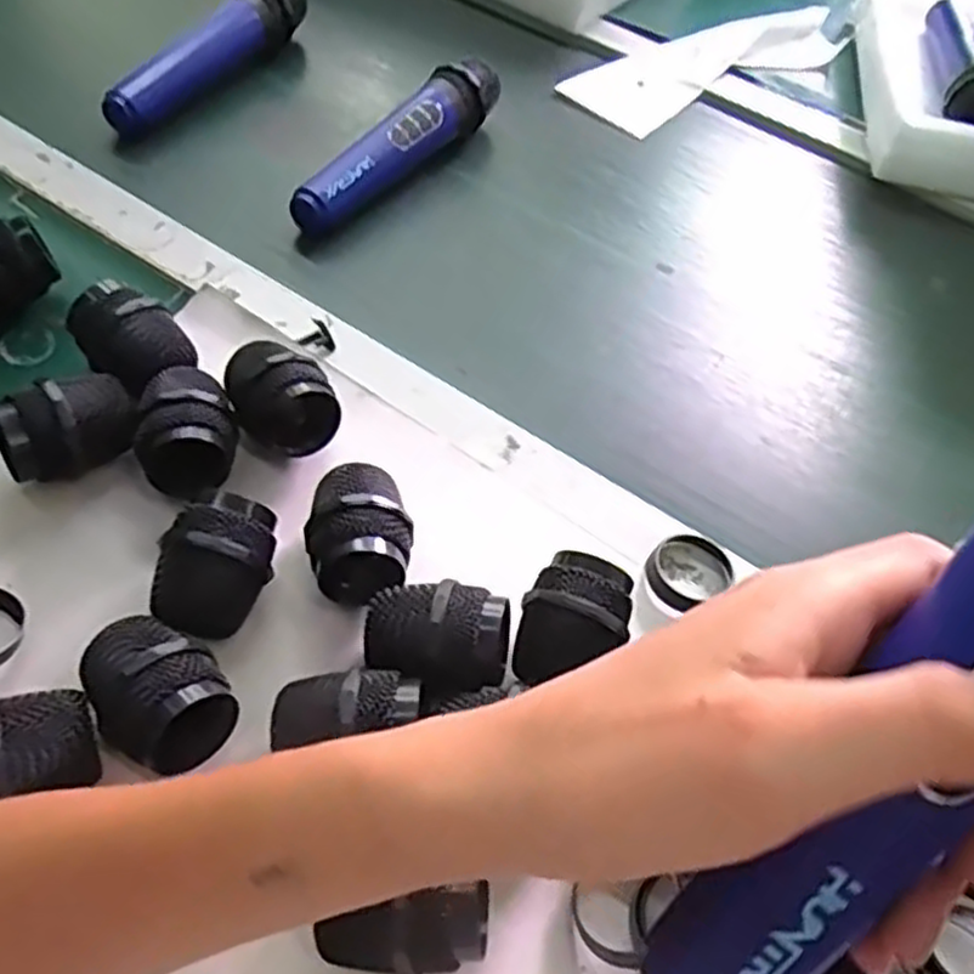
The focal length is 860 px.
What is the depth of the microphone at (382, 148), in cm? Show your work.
Opposite edges: (301, 233), (491, 68)
Physical span across the view: about 17.6 cm
Apparent span = sqrt((491 - 301)^2 + (233 - 68)^2) = 252 px
Distance = focal length * physical span / apparent span = 860 * 17.6 / 252 = 60.1 cm
